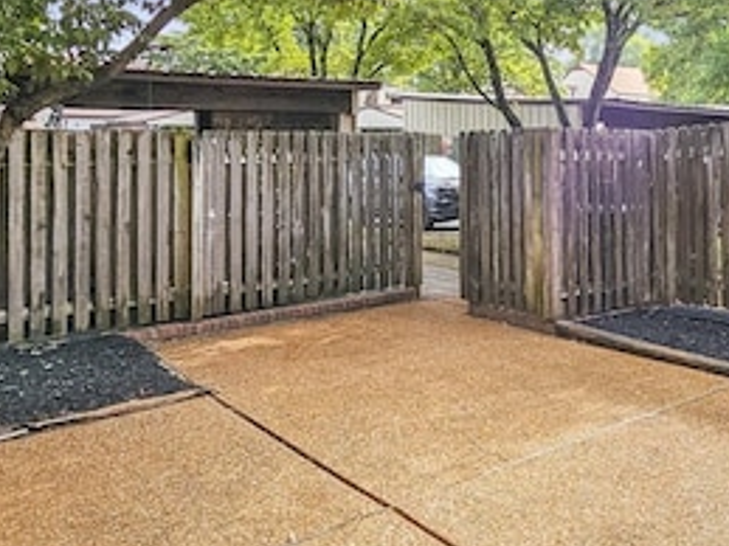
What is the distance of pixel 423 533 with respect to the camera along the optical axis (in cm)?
313

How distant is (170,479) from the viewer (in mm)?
3907

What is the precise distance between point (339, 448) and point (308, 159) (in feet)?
14.4

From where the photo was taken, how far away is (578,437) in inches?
162

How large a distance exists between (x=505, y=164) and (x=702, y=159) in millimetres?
1662

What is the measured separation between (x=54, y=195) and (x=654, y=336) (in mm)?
4556

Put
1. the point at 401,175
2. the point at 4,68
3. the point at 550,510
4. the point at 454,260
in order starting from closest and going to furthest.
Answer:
the point at 550,510, the point at 4,68, the point at 401,175, the point at 454,260

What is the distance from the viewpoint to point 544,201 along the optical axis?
693cm

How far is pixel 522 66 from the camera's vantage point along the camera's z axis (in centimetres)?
1615

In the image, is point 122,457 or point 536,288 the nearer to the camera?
point 122,457

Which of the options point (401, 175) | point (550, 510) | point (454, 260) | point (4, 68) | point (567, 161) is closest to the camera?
point (550, 510)

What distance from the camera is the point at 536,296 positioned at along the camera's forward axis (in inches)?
276

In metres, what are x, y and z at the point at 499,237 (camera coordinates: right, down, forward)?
(1.20, -0.31, 7.52)

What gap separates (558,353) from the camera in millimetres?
6038

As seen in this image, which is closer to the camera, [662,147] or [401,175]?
[662,147]

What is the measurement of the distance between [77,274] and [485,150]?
3421 mm

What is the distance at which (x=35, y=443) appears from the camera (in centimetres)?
456

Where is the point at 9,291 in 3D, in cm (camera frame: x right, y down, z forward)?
(-246, 14, 675)

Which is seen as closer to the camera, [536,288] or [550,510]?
[550,510]

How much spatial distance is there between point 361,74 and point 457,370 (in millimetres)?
12243

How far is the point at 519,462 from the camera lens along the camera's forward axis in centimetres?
382

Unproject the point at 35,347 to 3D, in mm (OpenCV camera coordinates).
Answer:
(-2248, 531, 6615)

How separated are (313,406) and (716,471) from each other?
227cm
